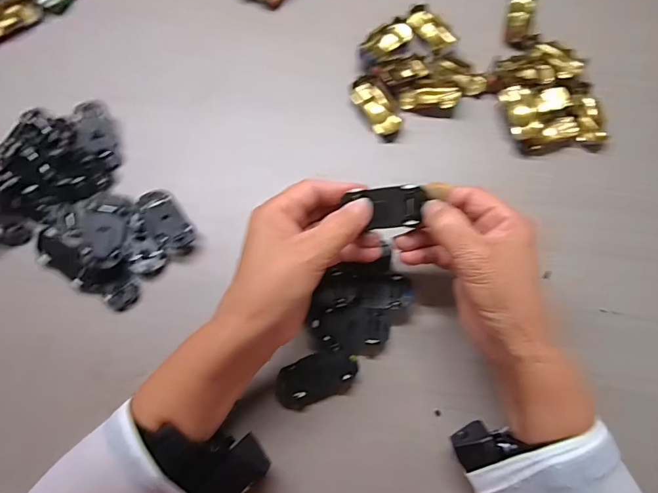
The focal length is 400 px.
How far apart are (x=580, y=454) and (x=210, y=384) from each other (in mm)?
239

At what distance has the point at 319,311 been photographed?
0.331m

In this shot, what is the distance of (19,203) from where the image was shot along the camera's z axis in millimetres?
373

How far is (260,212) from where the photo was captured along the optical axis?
0.277 metres

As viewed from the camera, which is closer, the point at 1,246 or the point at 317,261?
the point at 317,261

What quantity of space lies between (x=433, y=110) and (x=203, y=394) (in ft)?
1.094

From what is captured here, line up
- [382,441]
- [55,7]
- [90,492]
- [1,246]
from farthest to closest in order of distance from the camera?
[55,7] → [1,246] → [382,441] → [90,492]

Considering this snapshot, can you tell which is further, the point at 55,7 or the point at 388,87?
the point at 55,7

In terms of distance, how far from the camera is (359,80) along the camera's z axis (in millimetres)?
405

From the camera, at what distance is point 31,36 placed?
1.529 ft

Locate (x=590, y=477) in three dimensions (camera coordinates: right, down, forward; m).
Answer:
(0.162, 0.143, 0.225)

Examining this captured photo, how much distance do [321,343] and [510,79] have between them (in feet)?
1.044

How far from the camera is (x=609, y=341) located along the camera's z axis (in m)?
0.644

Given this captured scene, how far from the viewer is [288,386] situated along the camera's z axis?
318mm

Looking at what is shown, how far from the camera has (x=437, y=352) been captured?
0.330 metres

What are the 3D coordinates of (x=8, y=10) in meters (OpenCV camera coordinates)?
(-0.325, -0.239, 0.455)

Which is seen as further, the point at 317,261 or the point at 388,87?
the point at 388,87

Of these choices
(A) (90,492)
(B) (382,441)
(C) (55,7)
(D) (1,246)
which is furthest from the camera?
(C) (55,7)

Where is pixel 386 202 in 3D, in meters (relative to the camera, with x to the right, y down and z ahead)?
(0.043, -0.031, 0.289)

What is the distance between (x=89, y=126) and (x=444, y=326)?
37.9 centimetres

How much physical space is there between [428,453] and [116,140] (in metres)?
0.406

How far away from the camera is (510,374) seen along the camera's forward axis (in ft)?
0.841

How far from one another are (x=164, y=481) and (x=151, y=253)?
0.623 feet
